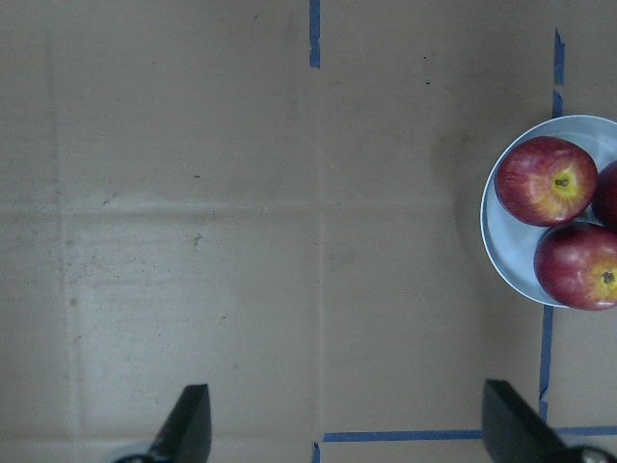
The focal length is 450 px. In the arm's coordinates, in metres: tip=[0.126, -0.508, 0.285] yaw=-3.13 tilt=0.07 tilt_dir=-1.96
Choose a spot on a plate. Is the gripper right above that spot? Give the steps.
Plate: pixel (511, 240)
Where the gripper would land: (317, 281)
Gap right in the image ≈ 0.189 m
Gap up in the image ≈ 0.037 m
Image right, in the arm's axes = (cos(yaw), sin(yaw)) = (cos(-3.13), sin(-3.13)) = (-1.000, -0.012)
Image up, in the arm's axes = (-sin(yaw), cos(yaw)) = (0.012, -1.000)
Move = gap right · image right + gap up · image up = 0.189 · (-1.000, -0.012) + 0.037 · (0.012, -1.000) = (-0.189, -0.039) m
Goal = tip + move = (0.126, -0.508) + (-0.189, -0.039) = (-0.063, -0.547) m
Distance to move = √((-0.189)² + (-0.039)²) = 0.193 m
Lined up (within 0.02 m)? 0.193 ≥ 0.02, so no
